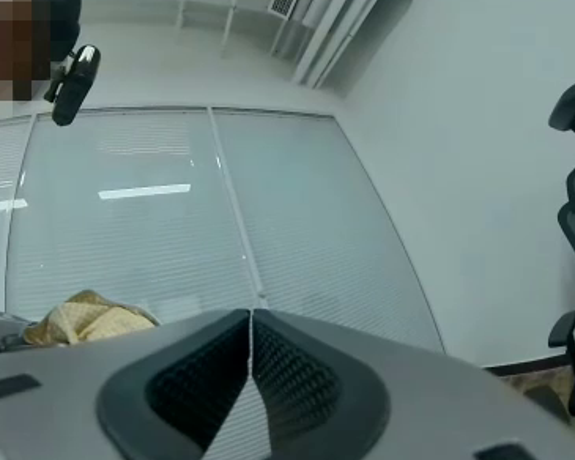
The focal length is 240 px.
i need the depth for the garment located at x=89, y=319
20 centimeters

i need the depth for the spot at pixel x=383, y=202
169 centimeters

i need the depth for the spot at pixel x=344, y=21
142 centimeters

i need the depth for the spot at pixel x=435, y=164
145 centimeters

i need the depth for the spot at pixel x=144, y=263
89 centimeters

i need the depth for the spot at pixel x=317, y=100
188 centimeters

